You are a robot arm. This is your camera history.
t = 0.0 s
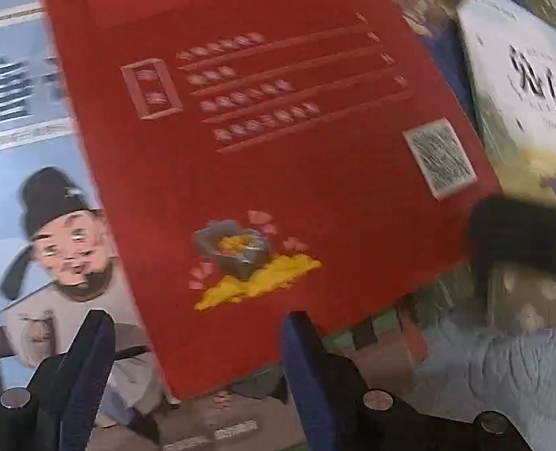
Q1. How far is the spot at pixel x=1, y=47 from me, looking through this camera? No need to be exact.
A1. 14 cm

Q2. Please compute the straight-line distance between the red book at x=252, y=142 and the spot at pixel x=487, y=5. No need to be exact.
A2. 21 cm

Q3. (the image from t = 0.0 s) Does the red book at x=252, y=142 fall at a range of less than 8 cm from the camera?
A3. Nope

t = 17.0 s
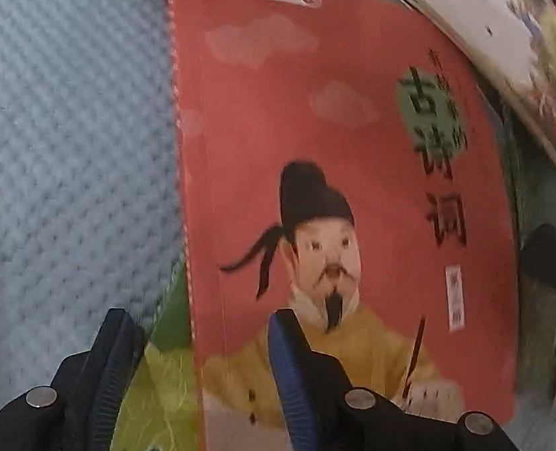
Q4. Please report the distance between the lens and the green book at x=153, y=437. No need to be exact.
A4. 12 cm

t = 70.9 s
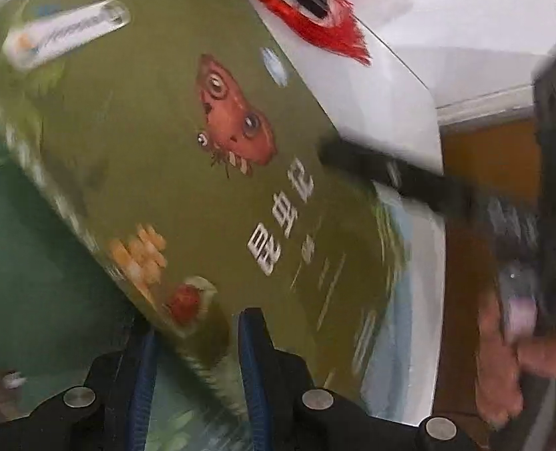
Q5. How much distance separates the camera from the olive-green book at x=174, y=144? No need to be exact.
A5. 13 cm

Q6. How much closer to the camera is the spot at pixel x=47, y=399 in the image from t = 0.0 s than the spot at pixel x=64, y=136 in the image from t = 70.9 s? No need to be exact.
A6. 3 cm

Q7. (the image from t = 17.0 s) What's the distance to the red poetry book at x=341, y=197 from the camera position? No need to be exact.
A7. 15 cm

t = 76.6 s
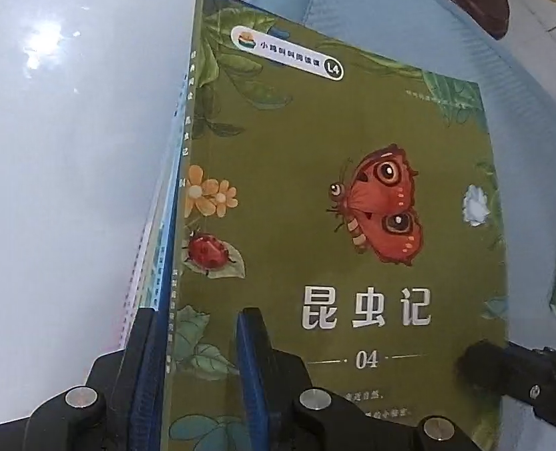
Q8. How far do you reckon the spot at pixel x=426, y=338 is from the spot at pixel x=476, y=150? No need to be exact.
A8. 11 cm

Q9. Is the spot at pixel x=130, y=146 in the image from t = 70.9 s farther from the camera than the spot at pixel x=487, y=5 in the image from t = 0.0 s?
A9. Nope

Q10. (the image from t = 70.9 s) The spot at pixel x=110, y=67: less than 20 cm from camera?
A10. Yep

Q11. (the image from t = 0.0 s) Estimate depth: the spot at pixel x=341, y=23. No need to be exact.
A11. 17 cm

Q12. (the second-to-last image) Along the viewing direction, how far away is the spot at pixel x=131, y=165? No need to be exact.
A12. 11 cm

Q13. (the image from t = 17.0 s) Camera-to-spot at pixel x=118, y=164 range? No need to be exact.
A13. 13 cm

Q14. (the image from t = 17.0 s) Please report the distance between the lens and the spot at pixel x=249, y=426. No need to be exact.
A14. 13 cm

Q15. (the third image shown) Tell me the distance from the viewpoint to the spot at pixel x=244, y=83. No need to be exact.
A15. 17 cm

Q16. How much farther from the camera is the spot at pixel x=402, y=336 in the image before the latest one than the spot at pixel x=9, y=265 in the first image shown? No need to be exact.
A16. 16 cm

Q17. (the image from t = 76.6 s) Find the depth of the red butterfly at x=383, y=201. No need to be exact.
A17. 18 cm

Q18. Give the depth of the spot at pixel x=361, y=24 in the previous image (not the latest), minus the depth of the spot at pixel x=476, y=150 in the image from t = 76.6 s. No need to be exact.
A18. 11 cm

